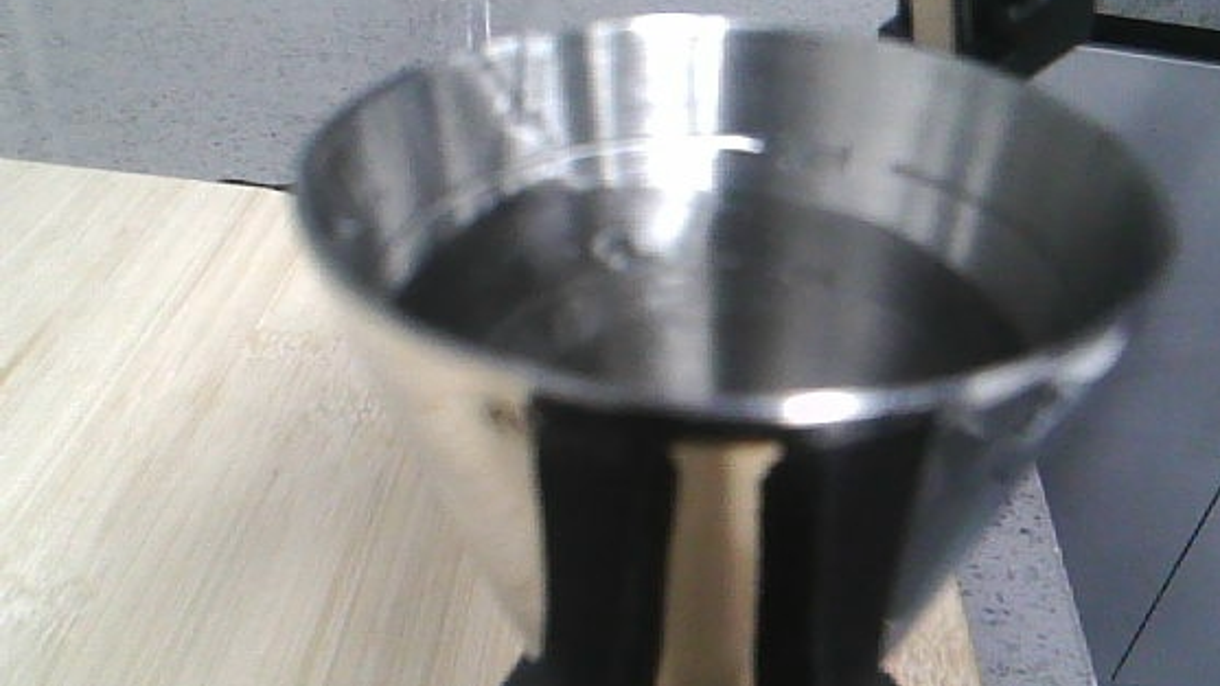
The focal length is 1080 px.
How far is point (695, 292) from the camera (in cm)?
9.4
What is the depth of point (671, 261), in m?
0.094
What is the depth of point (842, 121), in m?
0.095
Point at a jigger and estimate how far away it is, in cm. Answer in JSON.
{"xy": [723, 305], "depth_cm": 9.4}
